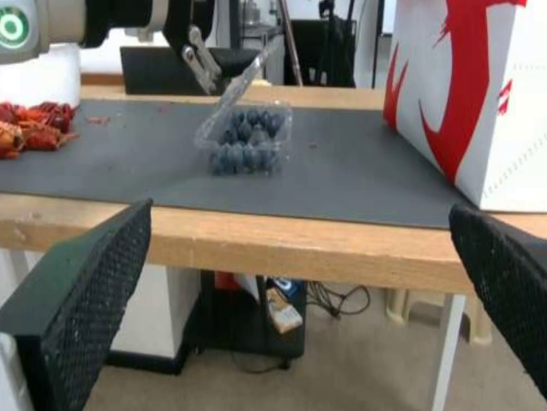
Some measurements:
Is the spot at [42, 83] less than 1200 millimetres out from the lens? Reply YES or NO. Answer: YES
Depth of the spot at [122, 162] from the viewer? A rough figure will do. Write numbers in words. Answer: four hundred twenty-three millimetres
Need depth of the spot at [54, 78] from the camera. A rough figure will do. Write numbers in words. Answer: five hundred eighty-nine millimetres
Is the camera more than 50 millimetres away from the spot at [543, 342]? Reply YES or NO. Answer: YES
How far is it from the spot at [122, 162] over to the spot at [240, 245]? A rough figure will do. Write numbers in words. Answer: two hundred nineteen millimetres
